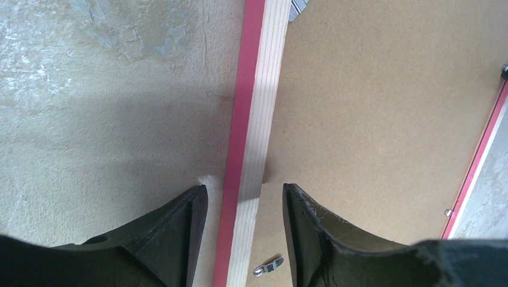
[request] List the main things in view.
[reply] Two black gripper fingers, a flat brown panel with red and white edging, a small shiny metal piece and a speckled grey surface are in view.
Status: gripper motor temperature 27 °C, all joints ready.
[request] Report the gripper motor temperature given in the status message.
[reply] 27 °C
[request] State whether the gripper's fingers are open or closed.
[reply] Open
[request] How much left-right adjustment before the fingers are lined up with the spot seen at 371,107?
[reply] 0.094 m to the right
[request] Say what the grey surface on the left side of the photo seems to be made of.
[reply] It seems to be made of concrete or a similar stone-like material.
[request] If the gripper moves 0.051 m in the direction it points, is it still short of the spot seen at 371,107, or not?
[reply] yes
